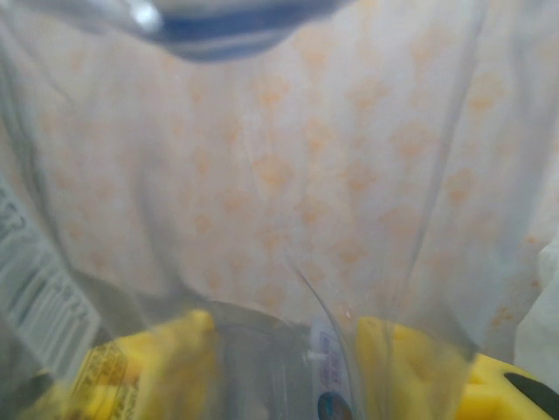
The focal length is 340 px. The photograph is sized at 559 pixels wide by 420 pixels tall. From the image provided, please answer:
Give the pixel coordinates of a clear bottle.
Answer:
[261, 218]

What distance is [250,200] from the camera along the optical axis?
60.2 centimetres

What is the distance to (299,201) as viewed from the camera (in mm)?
567

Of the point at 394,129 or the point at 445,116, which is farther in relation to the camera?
the point at 394,129

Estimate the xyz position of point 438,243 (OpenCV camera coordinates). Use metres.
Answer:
(0.229, 0.054, 0.502)

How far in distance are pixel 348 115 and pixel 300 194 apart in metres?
0.147

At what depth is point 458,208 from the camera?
47.7 cm

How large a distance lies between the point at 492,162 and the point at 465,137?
47mm

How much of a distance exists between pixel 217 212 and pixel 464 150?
41.1 cm

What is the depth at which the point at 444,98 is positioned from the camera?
44.3 centimetres

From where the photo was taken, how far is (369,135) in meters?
0.493

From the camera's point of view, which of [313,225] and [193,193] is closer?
[313,225]

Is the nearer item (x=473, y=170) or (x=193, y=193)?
(x=473, y=170)

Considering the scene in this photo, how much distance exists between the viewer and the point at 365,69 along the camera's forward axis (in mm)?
468

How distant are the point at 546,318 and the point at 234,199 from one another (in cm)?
46.7

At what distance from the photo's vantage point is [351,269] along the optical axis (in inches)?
22.29

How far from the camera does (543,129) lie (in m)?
0.413

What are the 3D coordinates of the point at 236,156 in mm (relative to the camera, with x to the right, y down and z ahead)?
(-80, -87, 586)
